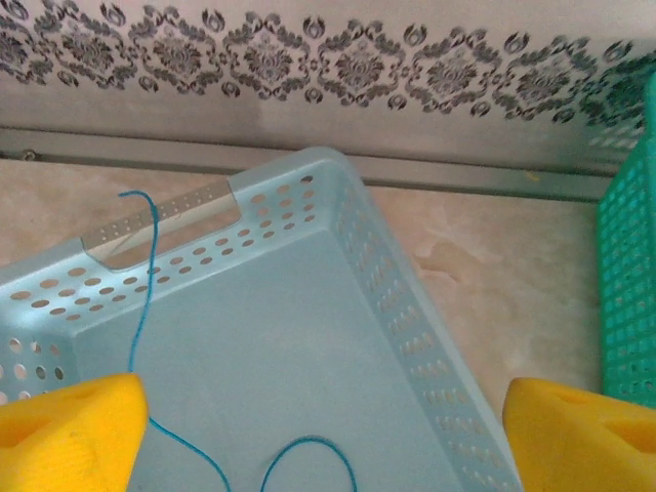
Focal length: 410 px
<question>Please say distance from gripper finger tip until the light blue basket seen at column 395, row 297. Answer in inches. A rough figure will do.</question>
<answer>5</answer>
